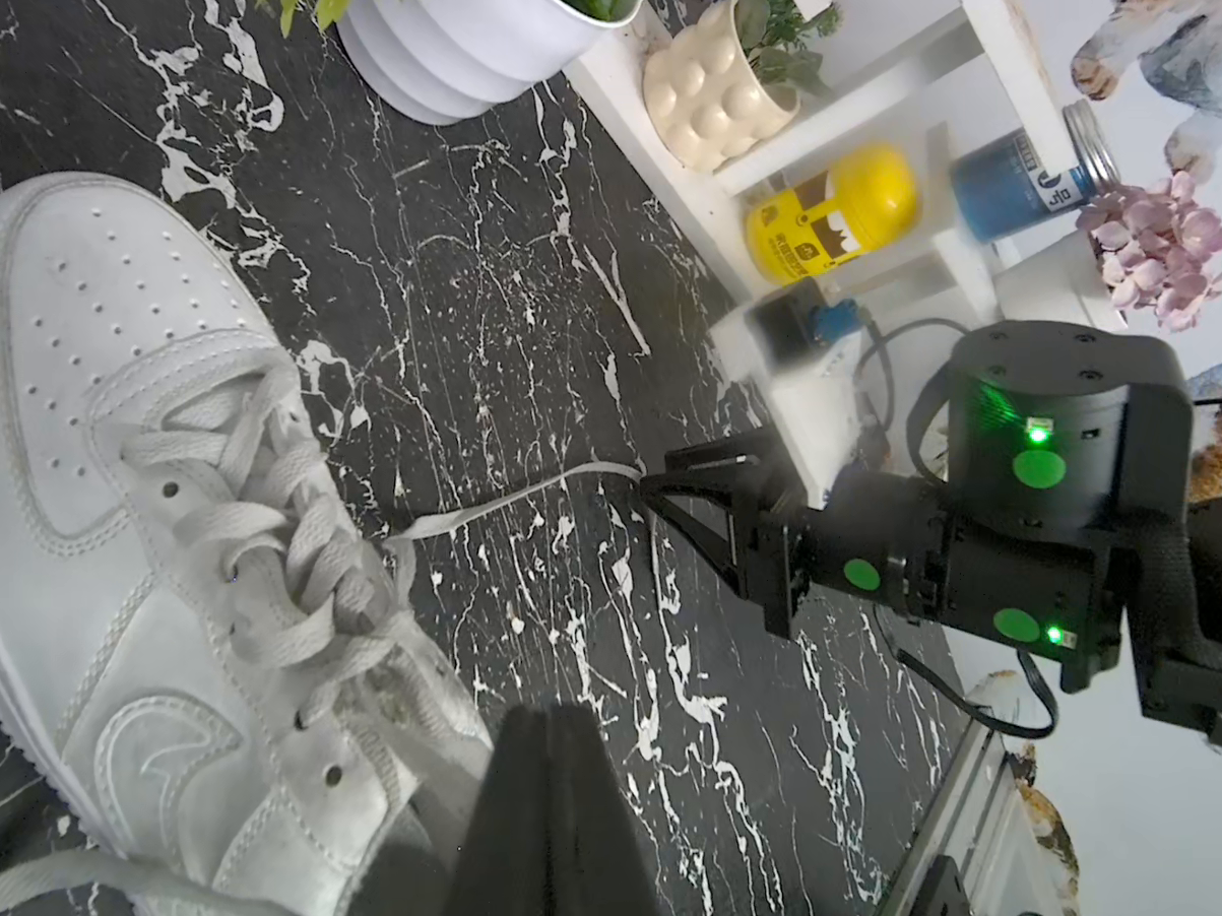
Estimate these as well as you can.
Would the test x > width / 2 evaluate to true for the shoe?
no
If I pad the canvas so the white flower pot at (1052,284) ends up centred, which side needs the extra padding, right or left?
right
Which way should I slide the picture under the crop box to centre the yellow container at (842,212), left or right?
left
